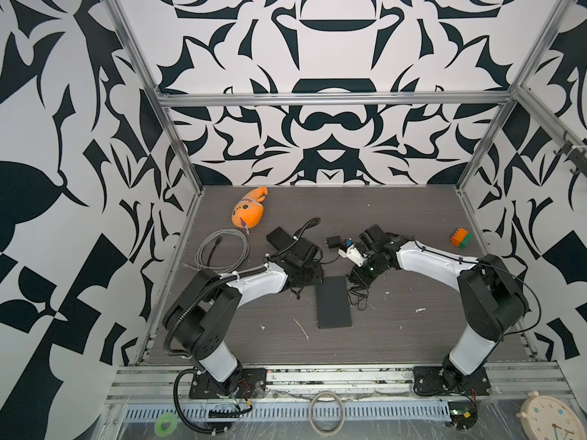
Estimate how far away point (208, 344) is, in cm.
47.5
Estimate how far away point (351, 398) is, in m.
0.732
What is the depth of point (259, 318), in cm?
87.8
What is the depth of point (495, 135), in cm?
105.7
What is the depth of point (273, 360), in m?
0.797
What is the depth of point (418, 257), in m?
0.610
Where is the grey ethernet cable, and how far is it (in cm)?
(223, 250), 102.7 cm
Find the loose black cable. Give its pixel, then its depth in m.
(219, 237), 1.052 m
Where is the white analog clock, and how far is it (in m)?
(544, 411), 0.693 m
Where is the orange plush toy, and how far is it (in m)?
(247, 214), 1.035 m
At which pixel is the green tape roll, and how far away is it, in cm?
(169, 420), 69.6 cm
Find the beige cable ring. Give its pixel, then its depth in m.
(321, 394), 0.721 m
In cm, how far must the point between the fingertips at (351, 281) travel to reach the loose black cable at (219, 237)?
51.8
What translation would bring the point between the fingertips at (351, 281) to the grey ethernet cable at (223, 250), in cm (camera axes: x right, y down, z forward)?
-45.8, -8.4, 11.4
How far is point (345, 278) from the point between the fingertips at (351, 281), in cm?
2.0
